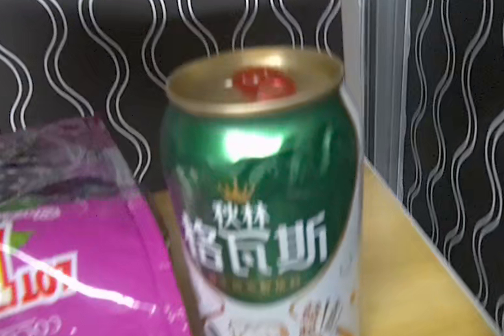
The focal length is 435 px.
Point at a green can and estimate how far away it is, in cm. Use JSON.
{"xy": [264, 224], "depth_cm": 12.3}
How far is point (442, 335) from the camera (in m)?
0.195
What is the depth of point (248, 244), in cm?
12.6
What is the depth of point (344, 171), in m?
0.128
